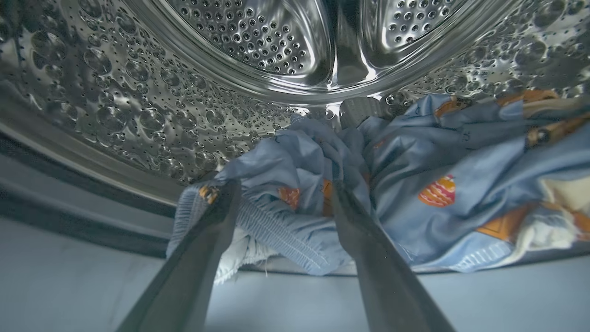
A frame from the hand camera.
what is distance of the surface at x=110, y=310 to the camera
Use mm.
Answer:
around 111 mm
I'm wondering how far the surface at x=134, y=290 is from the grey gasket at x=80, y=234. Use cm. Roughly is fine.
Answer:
around 4 cm
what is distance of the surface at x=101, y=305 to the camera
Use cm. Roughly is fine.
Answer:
around 11 cm
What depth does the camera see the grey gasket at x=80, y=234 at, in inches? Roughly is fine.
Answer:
around 5 in
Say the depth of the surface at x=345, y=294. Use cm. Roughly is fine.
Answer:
around 14 cm
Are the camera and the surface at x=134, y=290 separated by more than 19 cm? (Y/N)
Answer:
N
